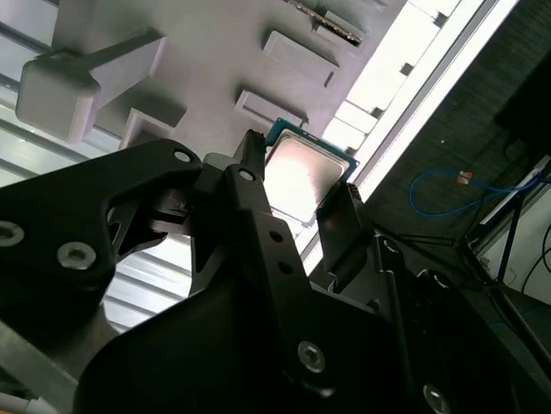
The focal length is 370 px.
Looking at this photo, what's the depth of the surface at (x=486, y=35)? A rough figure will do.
0.27 m.

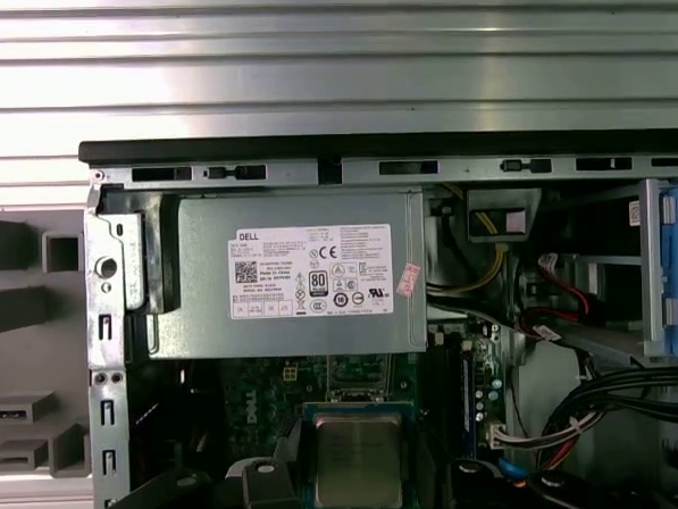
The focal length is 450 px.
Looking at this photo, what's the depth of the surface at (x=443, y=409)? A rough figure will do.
0.35 m.

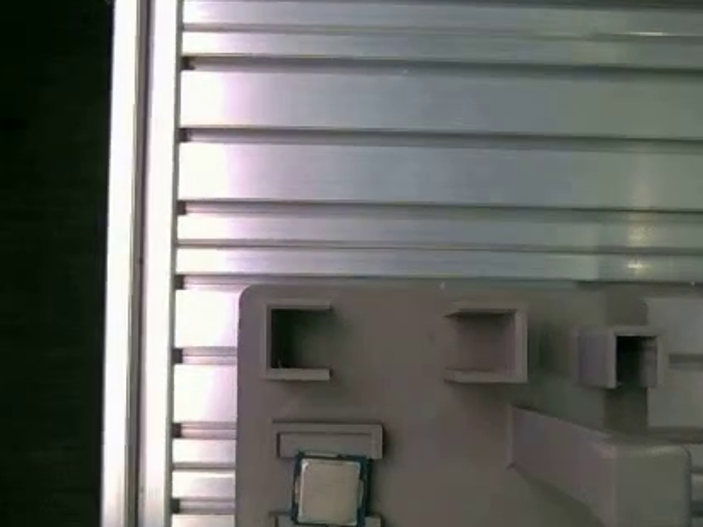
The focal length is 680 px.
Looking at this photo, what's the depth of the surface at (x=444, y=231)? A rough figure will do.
0.37 m.

